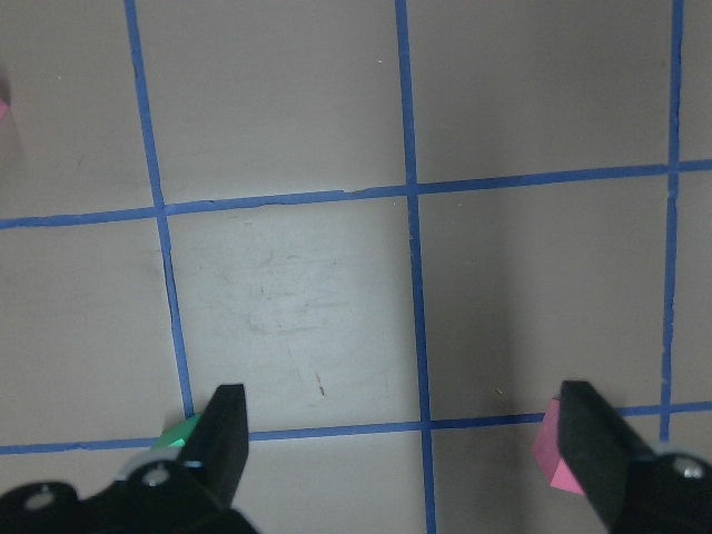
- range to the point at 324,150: 479 mm
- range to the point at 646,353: 509 mm
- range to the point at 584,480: 127 mm
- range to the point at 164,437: 515 mm
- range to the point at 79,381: 526 mm
